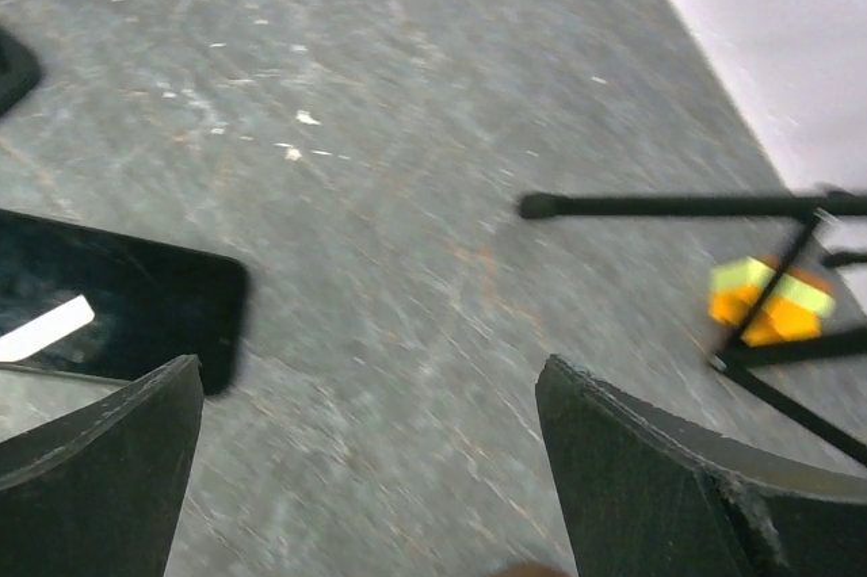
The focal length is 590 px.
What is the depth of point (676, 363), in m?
0.398
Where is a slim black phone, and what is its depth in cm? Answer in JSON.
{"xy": [29, 291], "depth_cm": 26.3}
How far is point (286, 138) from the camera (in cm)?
33.3
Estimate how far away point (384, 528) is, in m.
0.302
